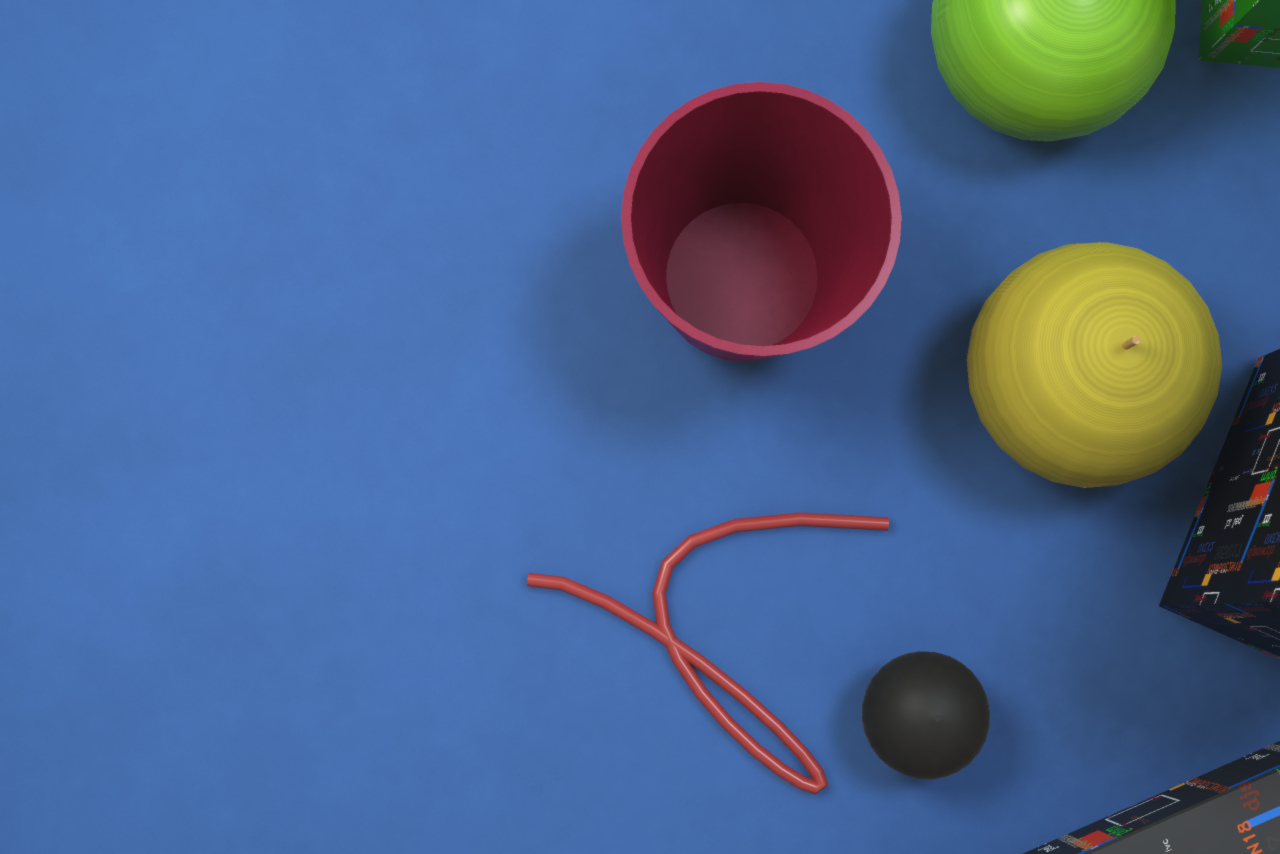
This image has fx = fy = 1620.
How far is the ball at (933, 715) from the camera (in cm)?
53.6
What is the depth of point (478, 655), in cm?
57.2
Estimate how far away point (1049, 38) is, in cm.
52.7
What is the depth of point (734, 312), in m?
0.583
